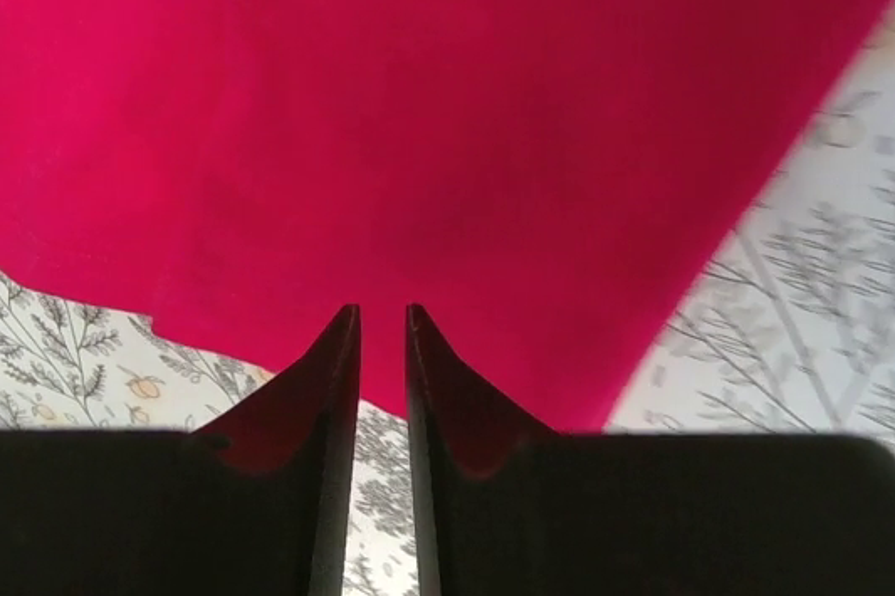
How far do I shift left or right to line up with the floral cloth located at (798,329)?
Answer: right: 0.098 m
